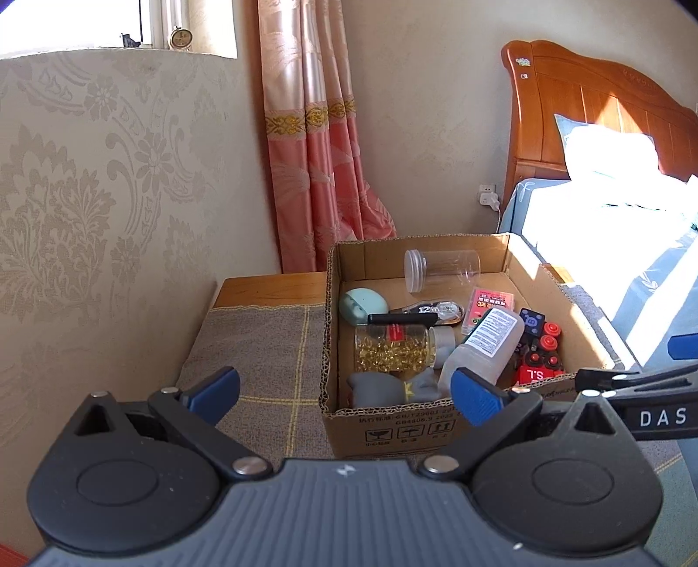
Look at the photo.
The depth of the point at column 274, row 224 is 36.0 inches.
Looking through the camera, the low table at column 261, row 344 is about 14.3 inches away.
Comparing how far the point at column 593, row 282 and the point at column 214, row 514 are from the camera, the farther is the point at column 593, row 282.
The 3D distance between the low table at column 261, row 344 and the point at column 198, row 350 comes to 3.4 inches.
